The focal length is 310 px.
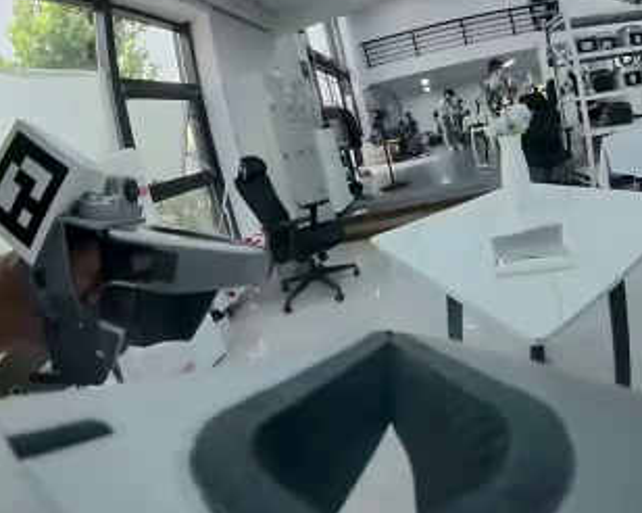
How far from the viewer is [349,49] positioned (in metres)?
4.317

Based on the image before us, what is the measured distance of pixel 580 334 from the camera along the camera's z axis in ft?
3.823

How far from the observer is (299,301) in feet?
8.256

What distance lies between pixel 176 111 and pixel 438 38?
154.09 inches

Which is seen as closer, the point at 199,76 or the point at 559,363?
the point at 559,363

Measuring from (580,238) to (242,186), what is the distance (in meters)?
2.067

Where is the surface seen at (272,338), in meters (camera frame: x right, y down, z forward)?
(-0.322, 0.536, 2.124)

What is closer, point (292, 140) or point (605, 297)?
point (605, 297)

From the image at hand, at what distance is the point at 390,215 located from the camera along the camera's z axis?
11.421 ft

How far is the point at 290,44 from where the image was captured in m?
3.938

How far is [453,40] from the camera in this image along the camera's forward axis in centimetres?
376.6

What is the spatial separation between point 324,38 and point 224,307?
4187 mm

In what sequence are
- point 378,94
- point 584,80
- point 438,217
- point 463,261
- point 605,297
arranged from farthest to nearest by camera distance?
point 378,94, point 584,80, point 605,297, point 438,217, point 463,261

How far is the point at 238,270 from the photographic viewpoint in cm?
20.1

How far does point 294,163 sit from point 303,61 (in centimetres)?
240.9

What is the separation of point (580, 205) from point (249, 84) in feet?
8.841

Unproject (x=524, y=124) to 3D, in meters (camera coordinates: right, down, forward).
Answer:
(0.610, -0.386, 0.756)

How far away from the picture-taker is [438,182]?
12.888ft

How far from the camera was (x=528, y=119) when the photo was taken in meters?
0.752

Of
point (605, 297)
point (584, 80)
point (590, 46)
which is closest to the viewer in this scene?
point (605, 297)

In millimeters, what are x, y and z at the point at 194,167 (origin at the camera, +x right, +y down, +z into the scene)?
(-1212, -786, 2891)

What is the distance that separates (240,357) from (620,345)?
75.94 inches

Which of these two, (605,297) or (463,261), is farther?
(605,297)
